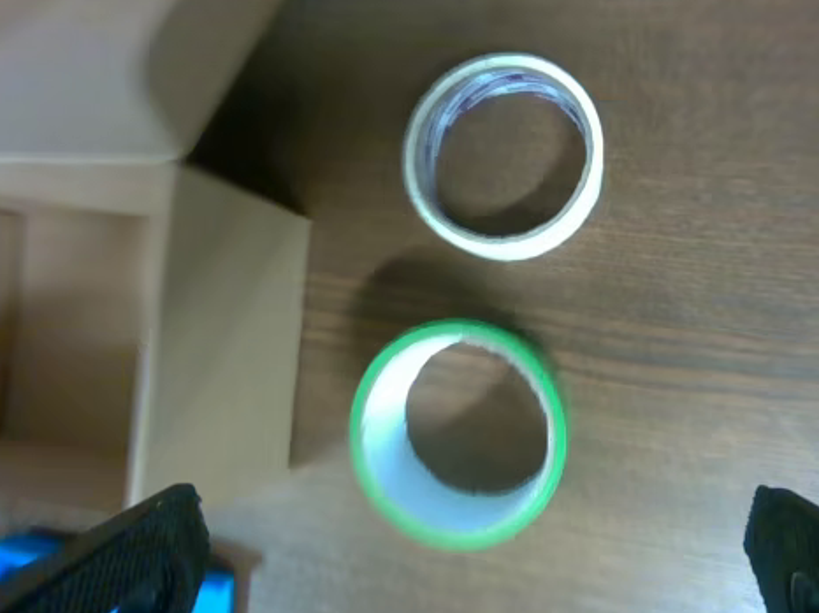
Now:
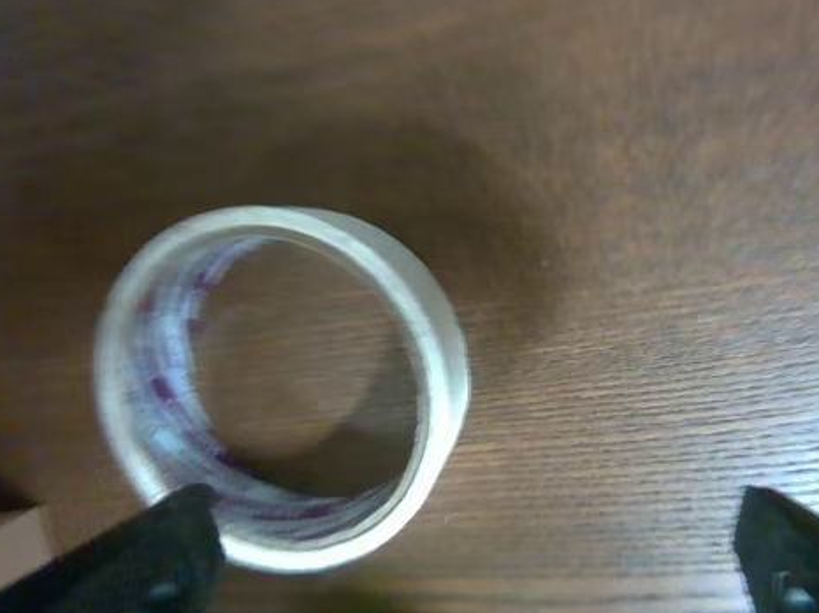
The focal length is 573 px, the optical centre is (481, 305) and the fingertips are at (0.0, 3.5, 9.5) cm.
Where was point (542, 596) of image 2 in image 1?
[609, 330]
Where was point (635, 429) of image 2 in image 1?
[690, 234]
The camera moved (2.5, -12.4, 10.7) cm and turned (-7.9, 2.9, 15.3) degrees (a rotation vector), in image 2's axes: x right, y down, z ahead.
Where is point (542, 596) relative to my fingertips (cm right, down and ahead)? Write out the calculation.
In image 1: (609, 330)
Lens distortion: small
Without the rotation = (609, 330) rotated by (7.9, -2.9, -15.3) degrees = (572, 221)
Parallax in y = 221 − 596 = -375 px
Pixels from centre = 221 − 305 = -84 px
Depth = (focal length × move down − pixels from centre × move ahead) / parallax = (573 × (-12.4) − (-84) × 10.7) / (-375) = (-7105.2 − (-898.8)) / (-375) = -6206.4 / (-375) = 16.6 cm
Right of the camera = (x − centre x) × depth / focal length = (542 − 481) × 16.6 / 573 = 1.8 cm
Down from the camera = (y − centre y) × depth / focal length = (596 − 305) × 16.6 / 573 = 8.4 cm
Offset = (right, down, depth) − fingertips = (1.8, 8.4, 16.6) − (0.0, 3.5, 9.5) = (1.8, 4.9, 7.1) cm
Between the fingers? no
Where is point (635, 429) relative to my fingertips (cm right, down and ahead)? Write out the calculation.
In image 1: (690, 234)
Lens distortion: small
Without the rotation = (690, 234) rotated by (7.9, -2.9, -15.3) degrees = (627, 104)
Parallax in y = 104 − 429 = -325 px
Pixels from centre = 104 − 305 = -201 px
Depth = (focal length × move down − pixels from centre × move ahead) / parallax = (573 × (-12.4) − (-201) × 10.7) / (-325) = (-7105.2 − (-2150.7)) / (-325) = -4954.5 / (-325) = 15.2 cm
Right of the camera = (x − centre x) × depth / focal length = (635 − 481) × 15.2 / 573 = 4.1 cm
Down from the camera = (y − centre y) × depth / focal length = (429 − 305) × 15.2 / 573 = 3.3 cm
Offset = (right, down, depth) − fingertips = (4.1, 3.3, 15.2) − (0.0, 3.5, 9.5) = (4.1, -0.2, 5.7) cm
Between the fingers? no
